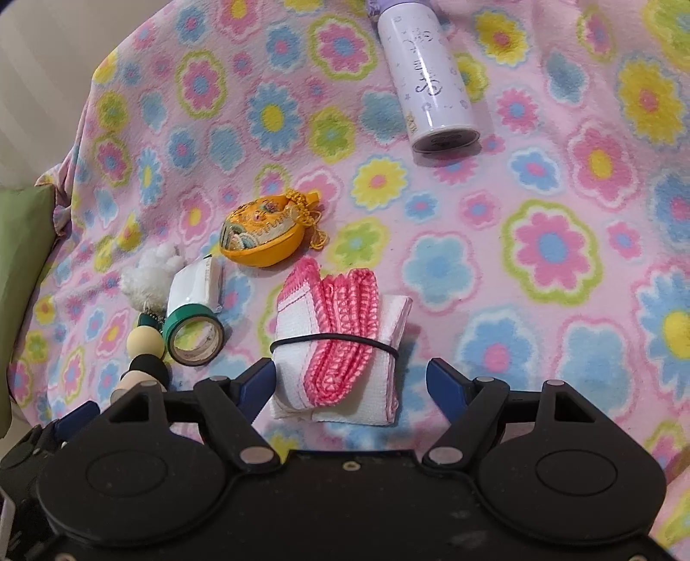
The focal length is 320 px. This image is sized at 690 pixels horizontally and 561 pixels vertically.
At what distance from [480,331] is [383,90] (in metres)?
0.243

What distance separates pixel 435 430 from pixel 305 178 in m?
0.269

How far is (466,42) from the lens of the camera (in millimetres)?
244

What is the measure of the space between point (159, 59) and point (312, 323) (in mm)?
372

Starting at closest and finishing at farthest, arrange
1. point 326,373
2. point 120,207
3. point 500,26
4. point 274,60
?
1. point 326,373
2. point 500,26
3. point 274,60
4. point 120,207

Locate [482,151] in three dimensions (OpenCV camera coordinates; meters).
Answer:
(0.114, -0.118, 0.251)

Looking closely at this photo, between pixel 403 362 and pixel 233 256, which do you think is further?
pixel 233 256

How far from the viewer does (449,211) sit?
23.3cm

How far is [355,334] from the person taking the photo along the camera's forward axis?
133mm

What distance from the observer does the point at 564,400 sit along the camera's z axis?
0.075m

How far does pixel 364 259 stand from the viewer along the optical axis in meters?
0.236

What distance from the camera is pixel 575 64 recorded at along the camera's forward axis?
163mm

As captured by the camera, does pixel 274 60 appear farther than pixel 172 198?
No

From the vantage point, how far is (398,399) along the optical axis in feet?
0.551

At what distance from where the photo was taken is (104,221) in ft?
1.264

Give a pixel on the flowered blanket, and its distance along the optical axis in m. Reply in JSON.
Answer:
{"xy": [539, 242], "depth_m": 0.183}

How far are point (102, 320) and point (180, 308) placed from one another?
0.782 ft

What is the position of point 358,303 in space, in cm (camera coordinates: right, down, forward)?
(0.2, 0.8, 13.7)
